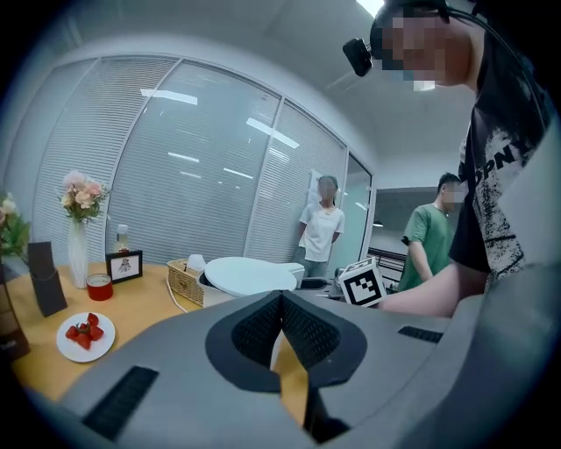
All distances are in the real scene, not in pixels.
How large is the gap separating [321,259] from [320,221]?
14.88 inches

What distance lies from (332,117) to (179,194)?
2052 millimetres

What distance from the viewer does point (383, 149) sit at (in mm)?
2090

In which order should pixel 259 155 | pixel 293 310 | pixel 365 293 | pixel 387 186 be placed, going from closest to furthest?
pixel 293 310, pixel 365 293, pixel 259 155, pixel 387 186

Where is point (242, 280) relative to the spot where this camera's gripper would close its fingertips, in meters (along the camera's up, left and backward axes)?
(-0.016, 0.056, -0.048)

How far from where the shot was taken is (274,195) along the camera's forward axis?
45.34 inches

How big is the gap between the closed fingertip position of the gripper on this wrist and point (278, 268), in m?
0.117

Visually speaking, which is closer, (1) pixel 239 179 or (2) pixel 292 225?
(1) pixel 239 179

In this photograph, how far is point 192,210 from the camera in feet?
2.745

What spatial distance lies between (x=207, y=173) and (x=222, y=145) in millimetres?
253

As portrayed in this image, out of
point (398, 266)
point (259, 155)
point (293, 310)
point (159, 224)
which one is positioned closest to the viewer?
point (293, 310)

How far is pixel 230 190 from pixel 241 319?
3.347 feet

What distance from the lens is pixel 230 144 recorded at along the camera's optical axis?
912 mm

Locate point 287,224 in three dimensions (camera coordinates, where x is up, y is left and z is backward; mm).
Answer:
(14, -71, -1252)

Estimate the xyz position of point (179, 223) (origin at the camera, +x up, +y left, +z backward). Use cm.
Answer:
(1.6, 71.0, -79.9)

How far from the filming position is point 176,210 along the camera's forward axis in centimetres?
78.2

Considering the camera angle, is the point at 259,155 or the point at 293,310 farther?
the point at 259,155

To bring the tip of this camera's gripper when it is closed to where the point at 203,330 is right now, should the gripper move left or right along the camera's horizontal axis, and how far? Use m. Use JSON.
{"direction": "left", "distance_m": 0.044}

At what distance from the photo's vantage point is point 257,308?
0.240 feet

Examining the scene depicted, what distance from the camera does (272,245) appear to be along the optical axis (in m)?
1.188

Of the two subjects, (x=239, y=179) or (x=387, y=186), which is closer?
(x=239, y=179)

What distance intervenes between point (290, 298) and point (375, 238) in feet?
17.227

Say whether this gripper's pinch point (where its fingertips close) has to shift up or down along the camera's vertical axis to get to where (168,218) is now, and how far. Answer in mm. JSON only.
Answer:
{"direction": "up", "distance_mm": 100}

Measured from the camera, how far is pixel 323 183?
1203 mm

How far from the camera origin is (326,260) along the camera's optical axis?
1.299 meters

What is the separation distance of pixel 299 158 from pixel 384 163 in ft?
6.886

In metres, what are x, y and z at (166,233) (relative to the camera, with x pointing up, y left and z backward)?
(-0.057, 0.798, -0.757)
